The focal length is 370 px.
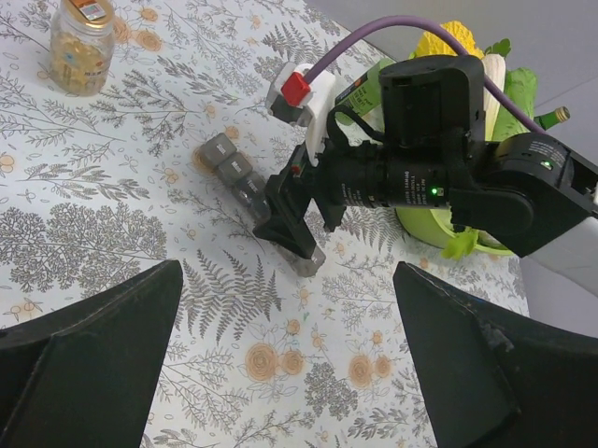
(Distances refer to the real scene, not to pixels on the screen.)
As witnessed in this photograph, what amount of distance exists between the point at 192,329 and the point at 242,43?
1.294 ft

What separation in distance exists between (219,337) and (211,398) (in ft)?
0.19

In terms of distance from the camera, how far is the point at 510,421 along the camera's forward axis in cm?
7.2

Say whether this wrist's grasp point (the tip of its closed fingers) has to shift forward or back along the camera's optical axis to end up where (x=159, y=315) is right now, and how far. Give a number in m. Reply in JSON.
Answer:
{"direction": "back", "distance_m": 0.023}

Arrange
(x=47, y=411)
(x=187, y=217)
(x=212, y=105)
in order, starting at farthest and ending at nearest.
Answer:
(x=212, y=105) → (x=187, y=217) → (x=47, y=411)

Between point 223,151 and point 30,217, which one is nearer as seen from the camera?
point 30,217

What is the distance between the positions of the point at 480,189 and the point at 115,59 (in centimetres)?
39.4

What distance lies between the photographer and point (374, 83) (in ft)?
1.70

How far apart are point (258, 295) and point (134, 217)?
158mm

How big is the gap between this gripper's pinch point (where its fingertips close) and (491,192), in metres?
0.17

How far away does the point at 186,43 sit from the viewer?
46.3 centimetres

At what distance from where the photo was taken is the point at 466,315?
9.0 cm

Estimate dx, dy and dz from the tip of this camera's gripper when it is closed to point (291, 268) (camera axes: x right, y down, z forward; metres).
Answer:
(0.002, 0.033, 0.307)

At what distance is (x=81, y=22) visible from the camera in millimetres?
297

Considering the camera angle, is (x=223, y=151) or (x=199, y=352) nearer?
(x=199, y=352)

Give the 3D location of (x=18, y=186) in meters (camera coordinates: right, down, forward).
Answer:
(-0.240, -0.036, 0.317)

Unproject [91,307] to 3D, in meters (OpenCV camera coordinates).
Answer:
(-0.052, 0.021, 0.094)

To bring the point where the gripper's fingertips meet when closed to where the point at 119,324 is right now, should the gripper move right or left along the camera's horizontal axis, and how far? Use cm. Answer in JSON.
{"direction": "left", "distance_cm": 4.5}

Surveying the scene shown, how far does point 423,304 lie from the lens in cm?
11.9

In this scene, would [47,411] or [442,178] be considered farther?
[442,178]

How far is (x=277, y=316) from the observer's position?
42.6 centimetres

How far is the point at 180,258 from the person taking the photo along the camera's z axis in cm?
38.1

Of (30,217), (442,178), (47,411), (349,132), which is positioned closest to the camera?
(47,411)

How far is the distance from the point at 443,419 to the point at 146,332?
0.09 meters

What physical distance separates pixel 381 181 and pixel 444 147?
5.8 cm

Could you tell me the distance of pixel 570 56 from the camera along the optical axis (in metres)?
0.74

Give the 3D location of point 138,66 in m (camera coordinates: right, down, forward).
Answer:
(-0.175, -0.184, 0.416)
